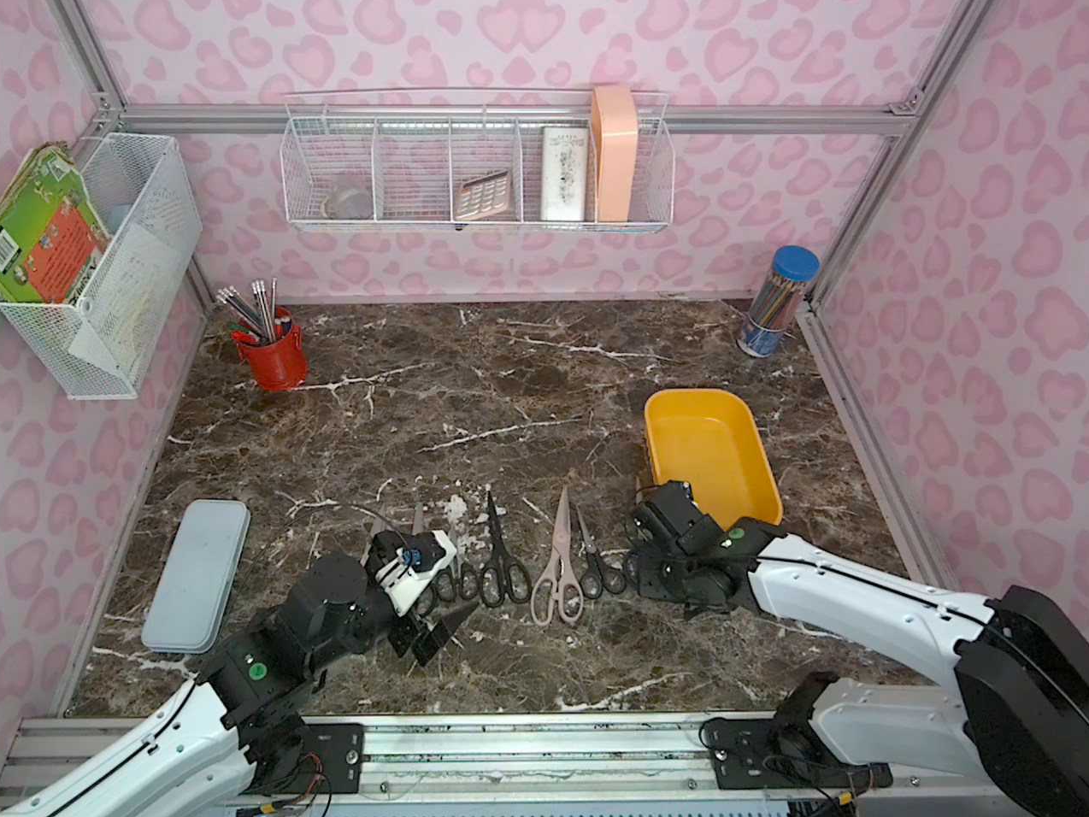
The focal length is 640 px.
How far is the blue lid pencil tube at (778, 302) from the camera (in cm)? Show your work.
Edges: (750, 358), (807, 246)
Real size ≈ 22.0 cm
Apparent size = sqrt((807 - 750)^2 + (358 - 246)^2) = 126 px
Distance = focal length * real size / apparent size = 640 * 22.0 / 126 = 111.7 cm
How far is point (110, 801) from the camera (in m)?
0.488
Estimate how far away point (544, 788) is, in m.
0.735
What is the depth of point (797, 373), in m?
1.113
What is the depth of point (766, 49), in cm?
92.1
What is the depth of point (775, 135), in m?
1.024
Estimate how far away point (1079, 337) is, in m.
0.746
